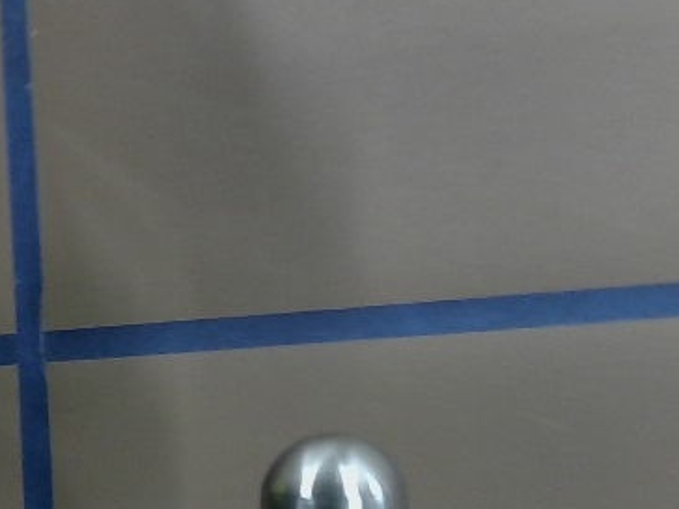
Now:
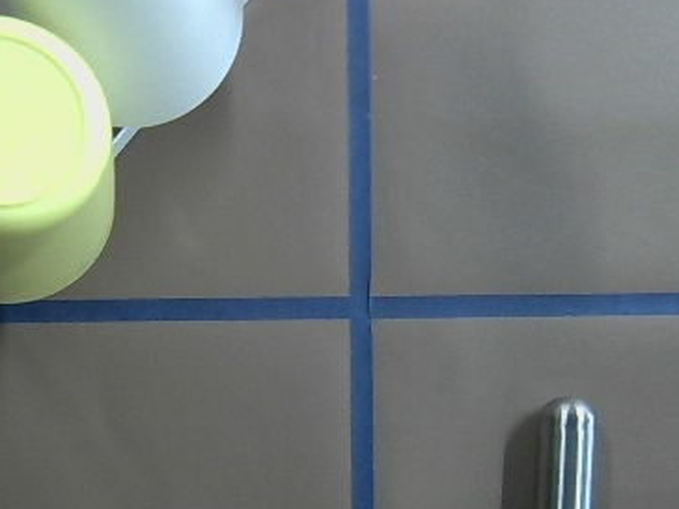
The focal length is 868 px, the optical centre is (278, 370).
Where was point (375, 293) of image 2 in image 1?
[49, 327]
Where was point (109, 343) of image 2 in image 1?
out of view
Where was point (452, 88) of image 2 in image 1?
[139, 34]
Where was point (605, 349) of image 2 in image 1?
[377, 389]
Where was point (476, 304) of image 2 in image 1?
[189, 334]
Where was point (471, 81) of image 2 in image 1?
[164, 20]
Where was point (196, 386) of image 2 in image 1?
out of view
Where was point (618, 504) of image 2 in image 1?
out of view
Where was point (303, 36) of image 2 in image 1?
out of view
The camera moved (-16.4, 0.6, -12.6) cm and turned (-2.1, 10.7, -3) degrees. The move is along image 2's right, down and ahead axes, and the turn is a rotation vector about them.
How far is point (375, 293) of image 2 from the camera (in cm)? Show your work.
Match in image 1: (49, 327)
Lens distortion: small
With the camera's turn undone = (49, 327) rotated by (2.1, -10.7, 3) degrees = (-133, 273)
Disparity in x = -133 - 375 = -508 px
Pixels from centre = -133 - 278 = -411 px
Depth = (focal length * move right - pixels from centre * move ahead) / disparity = (868 * (-16.4) - (-411) * (-12.6)) / (-508) = (-14235.2 - 5178.6) / (-508) = -19413.8 / (-508) = 38.2 cm
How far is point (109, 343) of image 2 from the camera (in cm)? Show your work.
Match in image 1: out of view, so can't triangulate
Depth by eye: about 37.8 cm
